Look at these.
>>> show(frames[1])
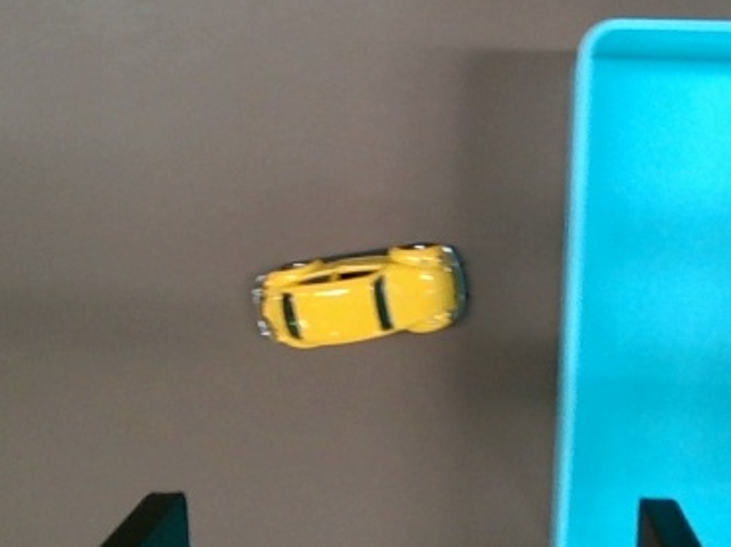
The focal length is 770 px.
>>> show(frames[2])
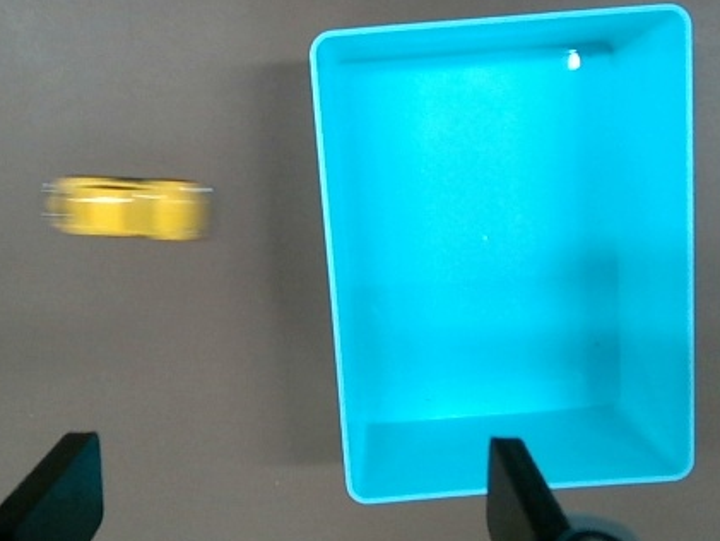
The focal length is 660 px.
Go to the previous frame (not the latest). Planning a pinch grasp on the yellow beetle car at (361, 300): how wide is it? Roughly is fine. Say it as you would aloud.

five centimetres

